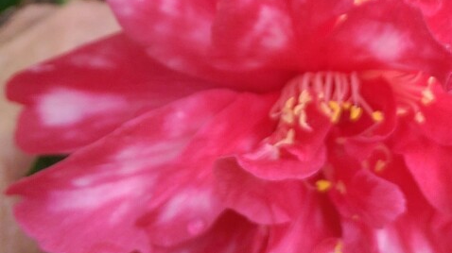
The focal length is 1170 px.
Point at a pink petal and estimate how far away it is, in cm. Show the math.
Pixel: (110, 182)
Edge pixels: (38, 243), (225, 90)
Span in the image = √((225 - 38)² + (243 - 90)²) = 242 px
Physical span ≈ 4.6 cm
Depth = focal length × physical span / span in the image = 1170 × 4.6 / 242 = 22.2 cm
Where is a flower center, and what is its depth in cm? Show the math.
Pixel: (322, 98)
Edge pixels: (275, 102), (381, 111)
Span in the image = √((381 - 275)² + (111 - 102)²) = 106 px
Physical span ≈ 2.1 cm
Depth = focal length × physical span / span in the image = 1170 × 2.1 / 106 = 23.2 cm
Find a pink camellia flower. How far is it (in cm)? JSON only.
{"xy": [320, 109], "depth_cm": 22.9}
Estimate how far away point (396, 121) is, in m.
0.233
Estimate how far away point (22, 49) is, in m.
0.291
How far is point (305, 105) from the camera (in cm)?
23.0
